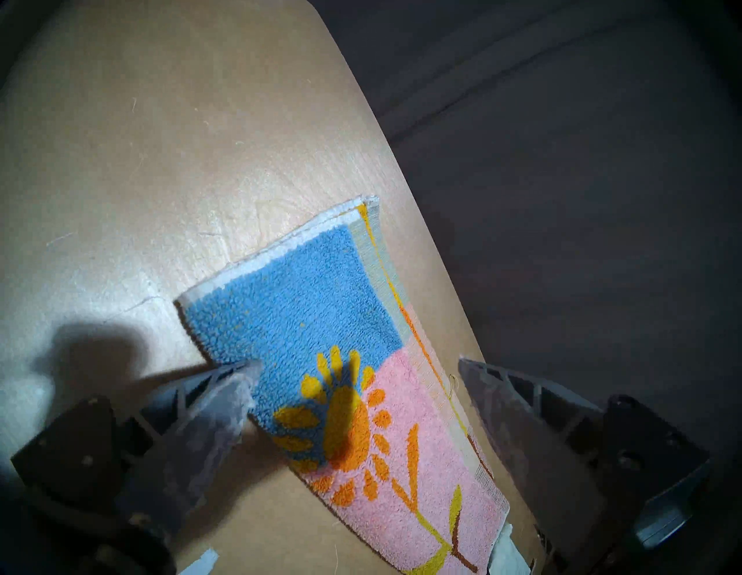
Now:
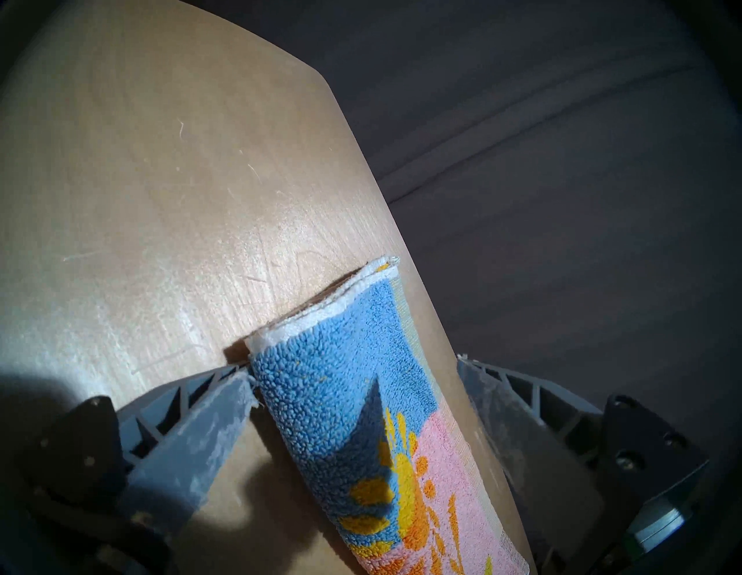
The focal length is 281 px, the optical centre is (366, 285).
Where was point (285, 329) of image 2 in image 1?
[206, 285]
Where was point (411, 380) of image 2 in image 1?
[372, 320]
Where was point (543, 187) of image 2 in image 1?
[580, 108]
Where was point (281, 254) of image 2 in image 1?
[239, 207]
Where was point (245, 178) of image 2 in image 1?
[199, 136]
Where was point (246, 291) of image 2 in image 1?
[200, 246]
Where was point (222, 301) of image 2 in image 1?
[176, 258]
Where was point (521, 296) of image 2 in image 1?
[551, 227]
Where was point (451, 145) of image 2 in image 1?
[478, 59]
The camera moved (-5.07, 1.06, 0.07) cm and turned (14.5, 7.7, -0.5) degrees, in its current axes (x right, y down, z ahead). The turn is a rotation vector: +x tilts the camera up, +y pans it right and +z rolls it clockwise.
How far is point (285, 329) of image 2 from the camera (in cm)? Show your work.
Same point in image 1: (206, 285)
Lens distortion: small
With the camera's turn undone = (206, 285) rotated by (-14.5, -7.7, 0.5) degrees = (144, 360)
Parallax in x = 144 - 285 = -141 px
Pixels from centre = 144 - 366 = -222 px
Depth = (focal length × move right - pixels from centre × move ahead) / parallax = (281 × (-5.07) - (-222) × 0.07) / (-141) = (-1424.67 - (-15.54)) / (-141) = -1409.13 / (-141) = 10.0 cm
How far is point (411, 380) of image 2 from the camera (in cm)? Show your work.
Same point in image 1: (372, 320)
Lens distortion: small
With the camera's turn undone = (372, 320) rotated by (-14.5, -7.7, 0.5) degrees = (332, 397)
Parallax in x = 332 - 411 = -79 px
Pixels from centre = 332 - 366 = -34 px
Depth = (focal length × move right - pixels from centre × move ahead) / parallax = (281 × (-5.07) - (-34) × 0.07) / (-79) = (-1424.67 - (-2.38)) / (-79) = -1422.29 / (-79) = 18.0 cm
